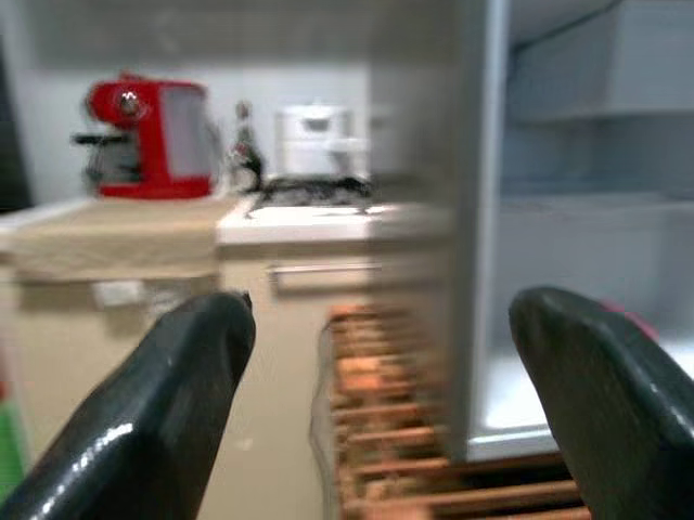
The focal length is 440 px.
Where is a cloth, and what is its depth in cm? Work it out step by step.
Position in the image: (112, 238)
Endpoints: (12, 242), (214, 237)
Size in pixels = √((214 - 12)² + (242 - 237)²) = 202 px
Actual size ≈ 31.0 cm
Distance from the camera = focal length × actual size / size in pixels = 440 × 31.0 / 202 = 67.5 cm
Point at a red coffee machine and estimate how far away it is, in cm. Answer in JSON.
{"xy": [155, 156], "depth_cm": 99.9}
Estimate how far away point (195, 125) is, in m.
1.054
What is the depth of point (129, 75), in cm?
103.1
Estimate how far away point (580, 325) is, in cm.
7.5
